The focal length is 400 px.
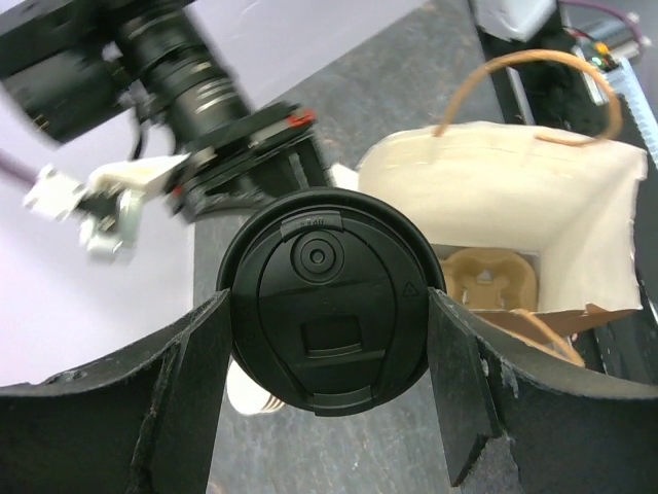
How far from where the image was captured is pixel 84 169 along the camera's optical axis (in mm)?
793

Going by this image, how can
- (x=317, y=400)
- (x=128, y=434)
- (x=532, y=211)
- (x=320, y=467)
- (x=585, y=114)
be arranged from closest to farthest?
(x=128, y=434) → (x=317, y=400) → (x=532, y=211) → (x=585, y=114) → (x=320, y=467)

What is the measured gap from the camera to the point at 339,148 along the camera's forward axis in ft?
2.457

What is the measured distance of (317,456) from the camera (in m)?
0.622

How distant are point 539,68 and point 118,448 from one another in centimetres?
57.4

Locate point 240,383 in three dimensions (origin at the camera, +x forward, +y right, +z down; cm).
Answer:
(57.2, -13.5, 19.2)

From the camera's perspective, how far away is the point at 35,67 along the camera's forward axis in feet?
0.745

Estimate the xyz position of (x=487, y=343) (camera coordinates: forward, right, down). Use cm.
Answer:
(9.4, 3.6, 2.2)

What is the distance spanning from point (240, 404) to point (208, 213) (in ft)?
1.275

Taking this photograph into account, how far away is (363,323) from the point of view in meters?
0.145

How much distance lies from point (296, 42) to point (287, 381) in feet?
2.674

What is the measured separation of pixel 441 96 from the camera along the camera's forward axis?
2.124 ft

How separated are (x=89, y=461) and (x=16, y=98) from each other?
9.69 inches

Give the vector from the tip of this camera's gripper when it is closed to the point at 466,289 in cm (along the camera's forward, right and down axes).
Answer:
(35.4, 16.6, 3.3)

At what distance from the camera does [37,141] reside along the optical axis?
0.736m

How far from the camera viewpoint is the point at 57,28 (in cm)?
22.1

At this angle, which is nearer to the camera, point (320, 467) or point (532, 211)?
point (532, 211)

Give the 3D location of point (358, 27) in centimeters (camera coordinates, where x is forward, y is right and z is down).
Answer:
(78.6, 4.6, -43.4)

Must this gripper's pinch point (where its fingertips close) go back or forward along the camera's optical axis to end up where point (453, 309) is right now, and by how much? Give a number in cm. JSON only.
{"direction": "back", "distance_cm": 2.7}

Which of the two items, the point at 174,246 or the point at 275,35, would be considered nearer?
the point at 275,35

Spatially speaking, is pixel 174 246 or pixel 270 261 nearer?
pixel 270 261

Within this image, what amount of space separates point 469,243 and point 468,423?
1.175 feet

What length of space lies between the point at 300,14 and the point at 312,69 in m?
0.126

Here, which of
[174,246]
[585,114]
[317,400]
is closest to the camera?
[317,400]

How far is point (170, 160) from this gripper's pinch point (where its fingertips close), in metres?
0.144

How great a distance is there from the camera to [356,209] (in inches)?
5.81

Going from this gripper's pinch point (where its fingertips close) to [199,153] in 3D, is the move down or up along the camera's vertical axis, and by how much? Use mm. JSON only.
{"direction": "up", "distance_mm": 72}
